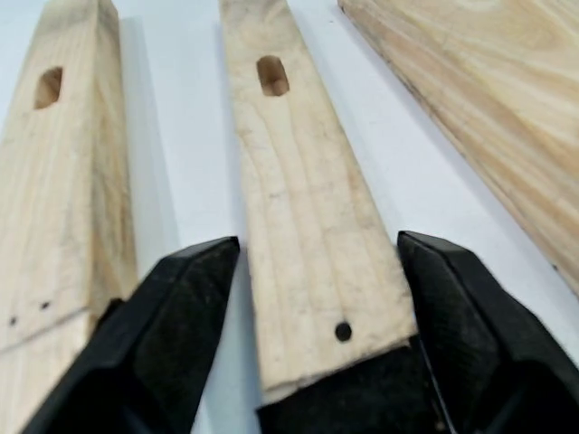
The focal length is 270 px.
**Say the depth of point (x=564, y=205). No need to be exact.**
About 8 cm.

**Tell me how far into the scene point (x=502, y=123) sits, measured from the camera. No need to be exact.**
About 10 cm.

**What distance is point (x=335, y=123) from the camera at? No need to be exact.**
About 10 cm.

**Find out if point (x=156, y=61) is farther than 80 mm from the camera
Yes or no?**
Yes.

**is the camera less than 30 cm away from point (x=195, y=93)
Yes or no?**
Yes.

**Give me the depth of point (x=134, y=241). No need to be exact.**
About 11 cm.

